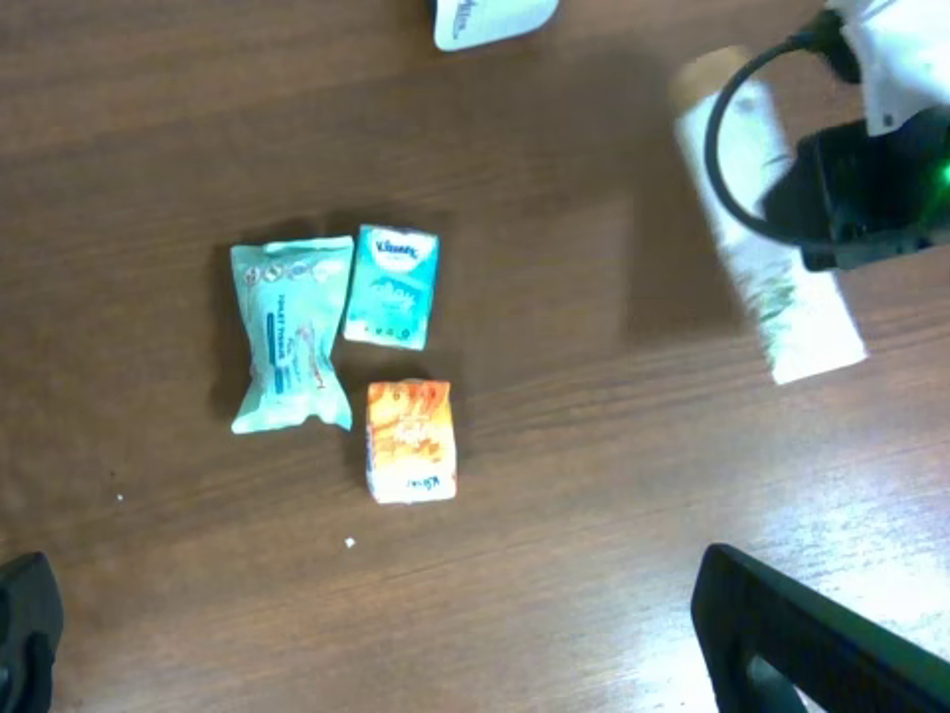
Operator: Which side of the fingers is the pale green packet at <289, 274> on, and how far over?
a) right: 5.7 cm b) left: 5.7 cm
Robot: b
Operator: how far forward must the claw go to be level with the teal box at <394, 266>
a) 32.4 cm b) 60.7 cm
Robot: a
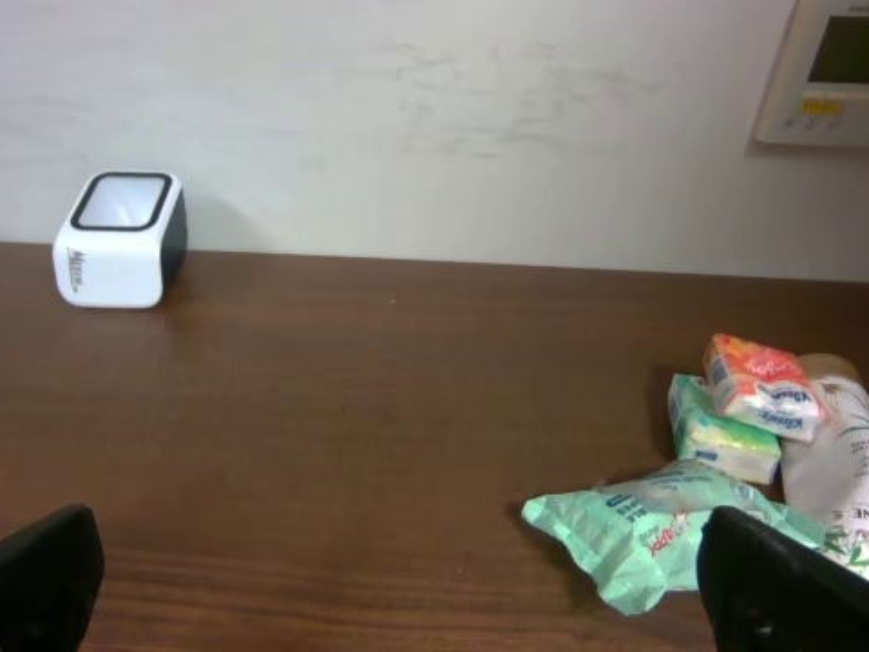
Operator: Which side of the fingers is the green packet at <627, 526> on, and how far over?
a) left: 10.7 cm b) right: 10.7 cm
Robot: b
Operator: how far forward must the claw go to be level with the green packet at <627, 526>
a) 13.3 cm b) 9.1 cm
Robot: a
